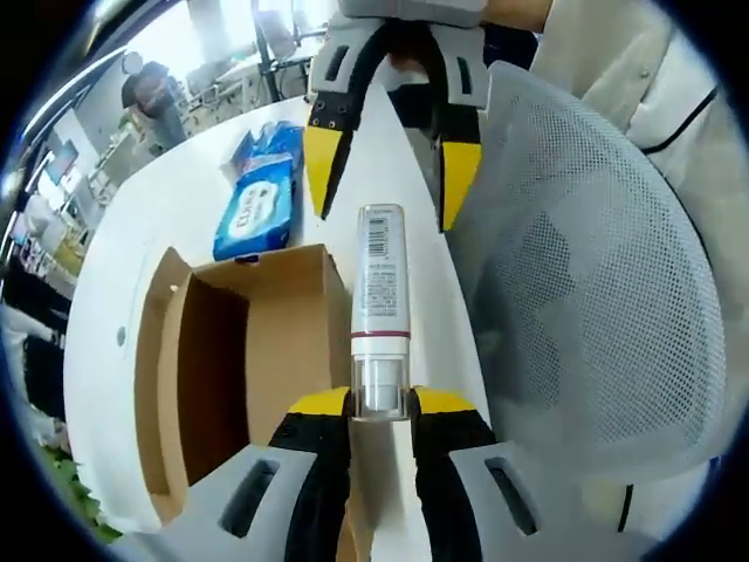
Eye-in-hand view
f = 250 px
will need to grip the tube, how wide is it
Tell me briefly.
To grasp the tube, the gripper must open about 2.7 cm.

Give me the range from the camera to the blue pack at x=255, y=221. Tell me briefly.
Relative to the camera, the blue pack at x=255, y=221 sits at a depth of 29.5 cm.

The tube — depth? Tell me briefly.
The range from the camera to the tube is 11.6 cm.

